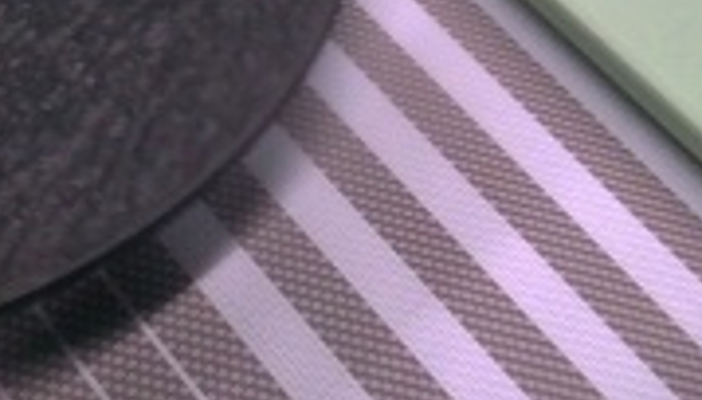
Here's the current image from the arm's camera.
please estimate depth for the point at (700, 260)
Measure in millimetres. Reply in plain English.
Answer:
Measured from the camera, the point at (700, 260) is 180 mm away.
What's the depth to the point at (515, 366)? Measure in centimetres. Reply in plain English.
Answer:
The range from the camera to the point at (515, 366) is 16.6 cm.
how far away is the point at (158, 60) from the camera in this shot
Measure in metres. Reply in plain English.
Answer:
Measured from the camera, the point at (158, 60) is 0.161 m away.
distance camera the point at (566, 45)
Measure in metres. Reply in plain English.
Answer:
The camera sees the point at (566, 45) at a depth of 0.195 m.
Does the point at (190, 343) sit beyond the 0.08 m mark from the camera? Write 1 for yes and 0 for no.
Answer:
1
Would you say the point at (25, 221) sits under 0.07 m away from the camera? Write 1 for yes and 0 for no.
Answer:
0
